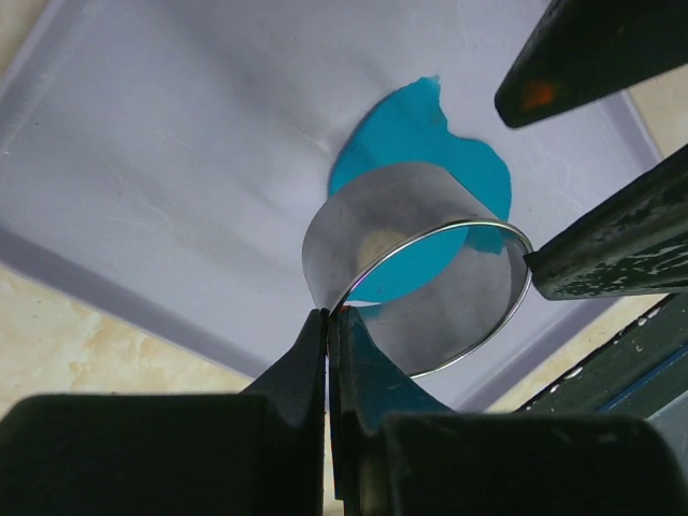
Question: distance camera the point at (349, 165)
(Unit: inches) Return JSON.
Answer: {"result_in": 7.9}

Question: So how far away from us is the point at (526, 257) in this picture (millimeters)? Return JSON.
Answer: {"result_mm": 98}

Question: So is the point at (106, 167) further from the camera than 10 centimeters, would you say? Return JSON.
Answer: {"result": true}

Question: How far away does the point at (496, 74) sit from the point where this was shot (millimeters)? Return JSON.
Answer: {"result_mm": 198}

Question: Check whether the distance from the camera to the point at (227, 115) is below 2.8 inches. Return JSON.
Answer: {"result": false}

